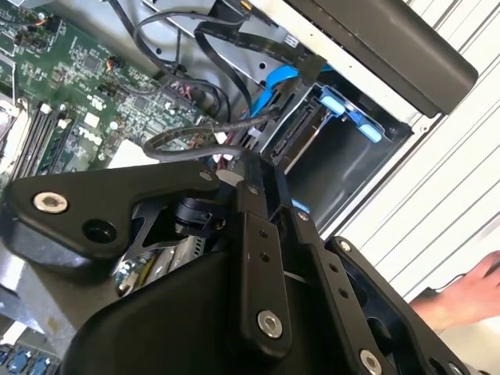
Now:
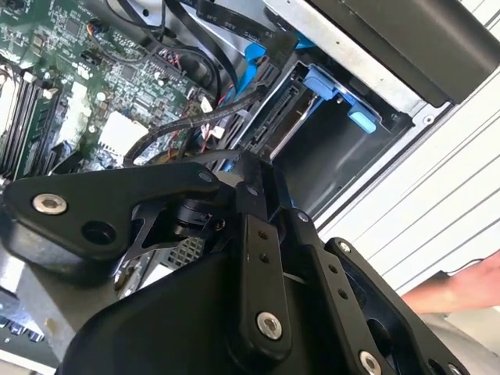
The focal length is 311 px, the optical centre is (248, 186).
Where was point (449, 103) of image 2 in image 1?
[440, 114]
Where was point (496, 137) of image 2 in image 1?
[468, 156]
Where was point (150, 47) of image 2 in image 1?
[163, 80]
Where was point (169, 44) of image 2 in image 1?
[182, 77]
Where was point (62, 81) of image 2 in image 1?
[77, 112]
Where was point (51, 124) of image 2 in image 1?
[60, 153]
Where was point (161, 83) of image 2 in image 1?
[172, 112]
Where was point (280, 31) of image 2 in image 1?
[310, 56]
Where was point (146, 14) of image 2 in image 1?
[159, 52]
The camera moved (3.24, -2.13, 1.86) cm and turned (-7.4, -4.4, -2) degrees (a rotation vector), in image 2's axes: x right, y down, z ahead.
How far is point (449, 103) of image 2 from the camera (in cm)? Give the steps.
In image 1: (440, 114)
Lens distortion: small
Without the rotation = (440, 114) rotated by (7.4, 4.4, 2) degrees = (487, 73)
Disparity in x = 487 - 449 = 38 px
Pixels from centre = 487 - 248 = 239 px
Depth = (focal length × move right - pixels from centre × move ahead) / disparity = (311 × 3.24 - 239 × 1.86) / 38 = (1007.64 - 444.54) / 38 = 563.1 / 38 = 14.8 cm
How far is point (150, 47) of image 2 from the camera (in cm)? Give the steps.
In image 1: (163, 80)
Lens distortion: small
Without the rotation = (163, 80) rotated by (7.4, 4.4, 2) degrees = (189, 33)
Disparity in x = 189 - 150 = 39 px
Pixels from centre = 189 - 248 = -59 px
Depth = (focal length × move right - pixels from centre × move ahead) / disparity = (311 × 3.24 - (-59) × 1.86) / 39 = (1007.64 - (-109.74)) / 39 = 1117.38 / 39 = 28.7 cm
